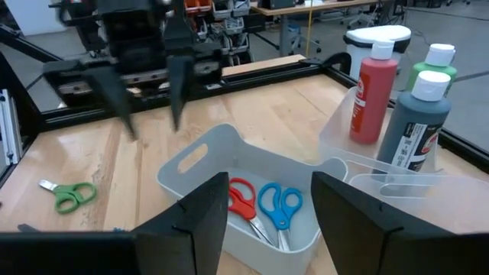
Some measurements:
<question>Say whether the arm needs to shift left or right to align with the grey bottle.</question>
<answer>right</answer>
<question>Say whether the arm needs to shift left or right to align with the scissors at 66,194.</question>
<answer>left</answer>
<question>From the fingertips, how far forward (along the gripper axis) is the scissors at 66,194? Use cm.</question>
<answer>22.6</answer>
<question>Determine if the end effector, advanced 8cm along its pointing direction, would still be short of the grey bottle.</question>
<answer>yes</answer>
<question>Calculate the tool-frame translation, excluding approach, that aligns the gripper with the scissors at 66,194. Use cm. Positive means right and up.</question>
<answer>-28.4, -15.6</answer>
